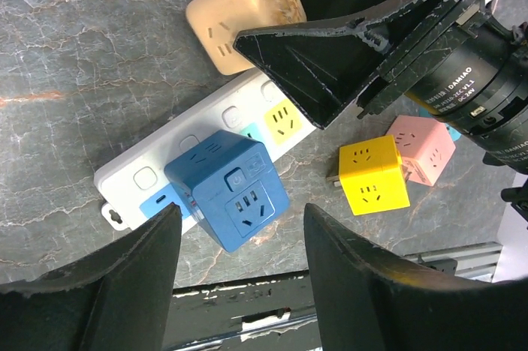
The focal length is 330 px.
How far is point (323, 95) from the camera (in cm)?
19.7
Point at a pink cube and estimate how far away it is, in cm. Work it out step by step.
Pixel: (424, 142)
Opposite edges: (410, 116), (439, 175)
Size in pixels = √((439 − 410)² + (175 − 116)²) = 66 px
Physical size ≈ 7.9 cm
Distance from the camera = focal length × physical size ÷ size in pixels = 330 × 7.9 ÷ 66 = 39.5 cm
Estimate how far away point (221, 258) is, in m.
0.330
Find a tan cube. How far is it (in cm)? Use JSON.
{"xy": [225, 13], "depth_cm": 20.6}
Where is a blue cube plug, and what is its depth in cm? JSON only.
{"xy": [223, 178], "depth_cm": 20.5}
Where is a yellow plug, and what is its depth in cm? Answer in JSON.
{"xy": [372, 174], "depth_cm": 32.3}
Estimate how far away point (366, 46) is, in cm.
16.7
